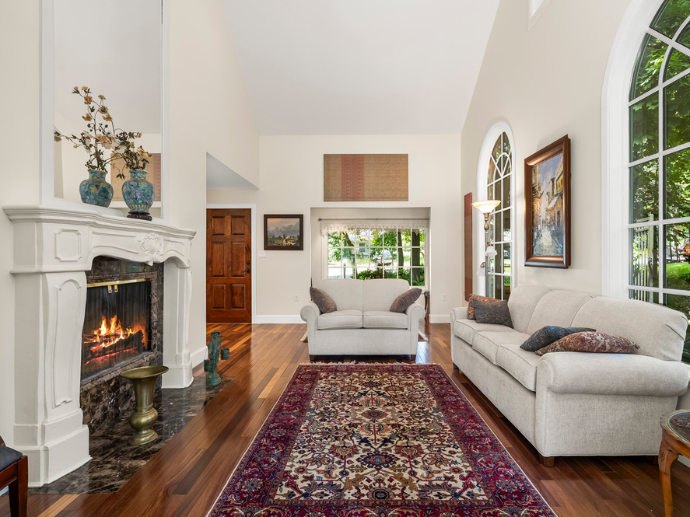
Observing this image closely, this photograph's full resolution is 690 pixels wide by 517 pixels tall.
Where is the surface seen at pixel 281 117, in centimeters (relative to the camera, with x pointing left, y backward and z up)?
(100, -627, 227)

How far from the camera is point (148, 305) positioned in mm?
3406

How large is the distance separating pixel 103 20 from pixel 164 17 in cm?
88

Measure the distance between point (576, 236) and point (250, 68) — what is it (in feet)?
15.5

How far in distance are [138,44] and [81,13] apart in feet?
2.13

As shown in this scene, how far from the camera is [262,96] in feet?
19.4

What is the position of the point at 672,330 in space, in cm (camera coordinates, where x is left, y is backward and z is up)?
(-178, -201, -39)

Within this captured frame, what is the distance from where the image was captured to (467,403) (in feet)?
9.57

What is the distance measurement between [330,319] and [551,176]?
104 inches

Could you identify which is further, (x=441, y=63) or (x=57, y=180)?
(x=441, y=63)

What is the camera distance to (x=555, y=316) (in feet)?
9.72

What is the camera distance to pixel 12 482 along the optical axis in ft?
4.67

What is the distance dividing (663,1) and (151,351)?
4.50 m

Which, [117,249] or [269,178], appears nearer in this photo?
[117,249]

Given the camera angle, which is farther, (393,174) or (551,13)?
(393,174)

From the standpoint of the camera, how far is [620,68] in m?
2.60

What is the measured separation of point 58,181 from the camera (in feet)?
7.37

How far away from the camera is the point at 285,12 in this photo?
4.83 meters

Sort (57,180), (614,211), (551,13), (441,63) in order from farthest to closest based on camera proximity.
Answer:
(441,63) > (551,13) > (614,211) > (57,180)

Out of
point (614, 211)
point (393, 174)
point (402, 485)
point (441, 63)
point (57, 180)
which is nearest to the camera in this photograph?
point (402, 485)

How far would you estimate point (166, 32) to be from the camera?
342 cm

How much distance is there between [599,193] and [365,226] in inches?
186

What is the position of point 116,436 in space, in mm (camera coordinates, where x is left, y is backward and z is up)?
(1476, -2558, -1155)
